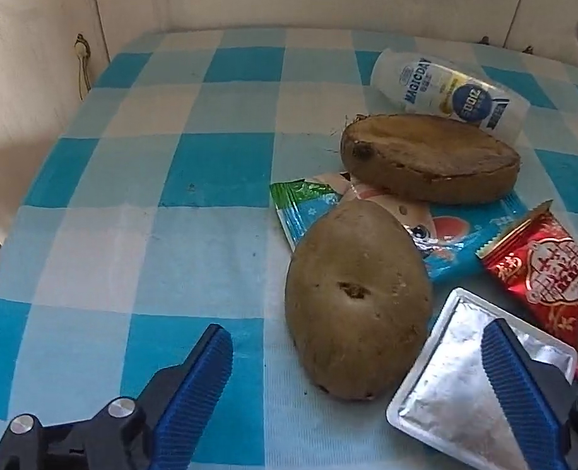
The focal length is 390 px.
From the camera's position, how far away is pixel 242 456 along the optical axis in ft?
0.387

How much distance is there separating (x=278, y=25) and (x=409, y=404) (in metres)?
0.320

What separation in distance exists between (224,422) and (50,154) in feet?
0.645

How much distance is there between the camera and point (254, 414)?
127mm

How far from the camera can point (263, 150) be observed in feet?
0.685

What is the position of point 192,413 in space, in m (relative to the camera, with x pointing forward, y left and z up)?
(0.088, 0.026, -0.044)

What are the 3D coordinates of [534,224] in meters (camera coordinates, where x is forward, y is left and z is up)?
(0.153, -0.113, 0.004)

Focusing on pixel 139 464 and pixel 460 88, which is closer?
pixel 139 464

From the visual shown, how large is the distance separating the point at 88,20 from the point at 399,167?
0.342 meters

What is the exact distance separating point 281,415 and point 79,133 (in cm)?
21.1

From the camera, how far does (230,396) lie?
0.430 feet

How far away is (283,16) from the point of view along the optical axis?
308mm

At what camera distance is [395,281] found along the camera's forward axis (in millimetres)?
127

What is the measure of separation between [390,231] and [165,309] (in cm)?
9.5

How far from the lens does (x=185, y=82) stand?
0.254m

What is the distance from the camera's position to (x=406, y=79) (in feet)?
0.665

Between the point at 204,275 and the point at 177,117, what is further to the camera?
the point at 177,117

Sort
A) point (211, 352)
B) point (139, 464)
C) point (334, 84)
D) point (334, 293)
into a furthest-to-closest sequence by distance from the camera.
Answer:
point (334, 84) > point (334, 293) > point (211, 352) > point (139, 464)

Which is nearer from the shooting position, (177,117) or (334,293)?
(334,293)

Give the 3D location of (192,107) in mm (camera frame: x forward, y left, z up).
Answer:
(235, 64, 81)

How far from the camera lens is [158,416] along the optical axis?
76mm

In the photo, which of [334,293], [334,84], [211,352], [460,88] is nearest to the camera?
[211,352]

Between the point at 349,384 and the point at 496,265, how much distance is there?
80 mm
